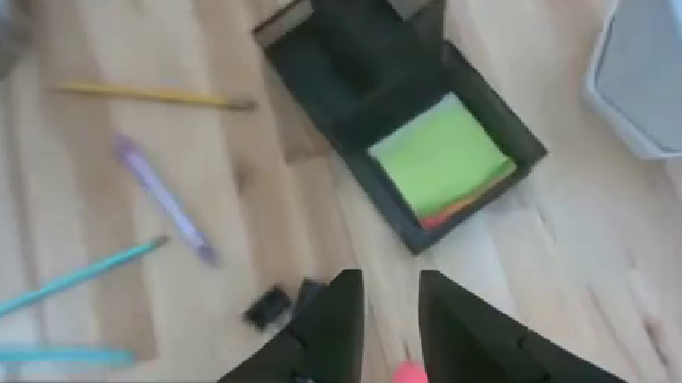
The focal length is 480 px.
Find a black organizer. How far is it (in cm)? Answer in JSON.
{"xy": [368, 65], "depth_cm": 32.7}
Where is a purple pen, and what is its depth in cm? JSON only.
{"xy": [131, 156], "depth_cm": 39.1}
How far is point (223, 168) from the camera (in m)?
0.382
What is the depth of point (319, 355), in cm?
6.6
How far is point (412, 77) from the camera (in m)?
0.322
